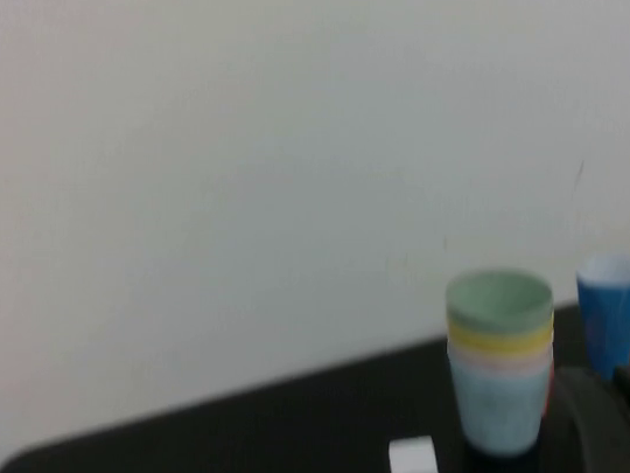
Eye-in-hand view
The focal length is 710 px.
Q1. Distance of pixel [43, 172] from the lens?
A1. 0.578 metres

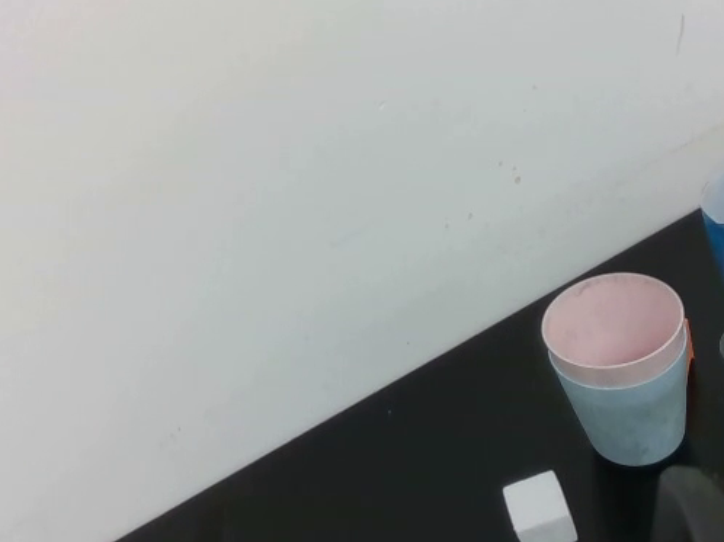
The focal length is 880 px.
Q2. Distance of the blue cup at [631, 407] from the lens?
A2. 0.507 metres

